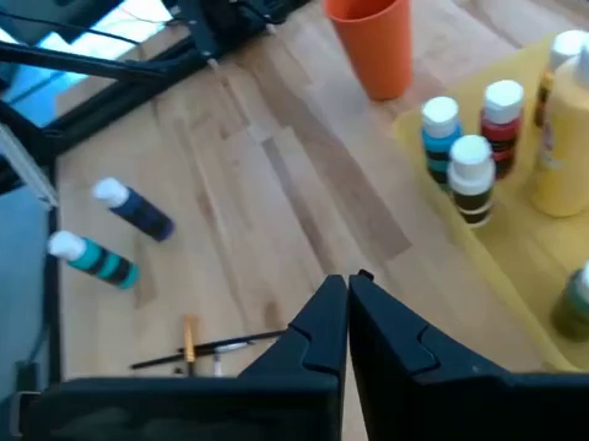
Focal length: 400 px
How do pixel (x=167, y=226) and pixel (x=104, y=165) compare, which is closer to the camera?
pixel (x=167, y=226)
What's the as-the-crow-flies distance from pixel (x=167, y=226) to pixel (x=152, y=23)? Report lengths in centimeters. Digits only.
51.5
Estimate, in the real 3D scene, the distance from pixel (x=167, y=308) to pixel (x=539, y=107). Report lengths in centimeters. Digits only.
42.6
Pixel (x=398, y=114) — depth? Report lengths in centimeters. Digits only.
45.4
